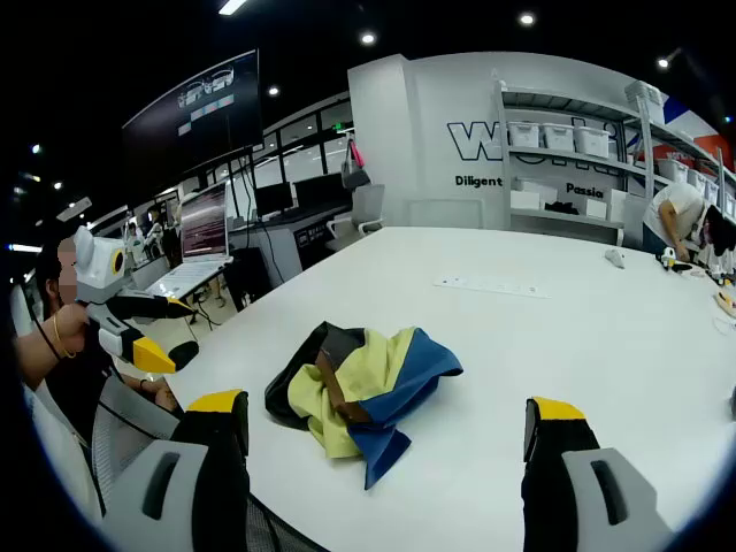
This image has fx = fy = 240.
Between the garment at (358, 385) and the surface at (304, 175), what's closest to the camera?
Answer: The garment at (358, 385)
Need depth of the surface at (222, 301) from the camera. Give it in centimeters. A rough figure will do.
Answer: Roughly 261 centimeters
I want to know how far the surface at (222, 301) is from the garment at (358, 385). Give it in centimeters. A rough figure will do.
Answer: Roughly 305 centimeters
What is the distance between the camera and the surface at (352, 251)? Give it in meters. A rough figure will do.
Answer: Roughly 0.96 meters
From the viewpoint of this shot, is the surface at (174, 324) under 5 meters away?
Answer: Yes
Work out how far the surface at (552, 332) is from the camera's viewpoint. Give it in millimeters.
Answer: Roughly 368 millimeters
